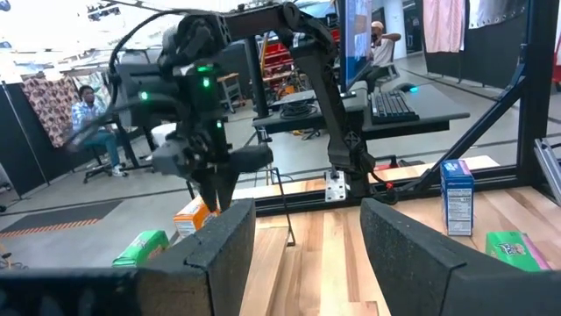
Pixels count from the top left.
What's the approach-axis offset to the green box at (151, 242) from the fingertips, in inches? 10
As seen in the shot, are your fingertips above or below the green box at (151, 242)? above
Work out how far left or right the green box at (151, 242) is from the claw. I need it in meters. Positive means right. -0.21
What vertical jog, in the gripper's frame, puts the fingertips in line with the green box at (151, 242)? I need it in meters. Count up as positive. -0.20
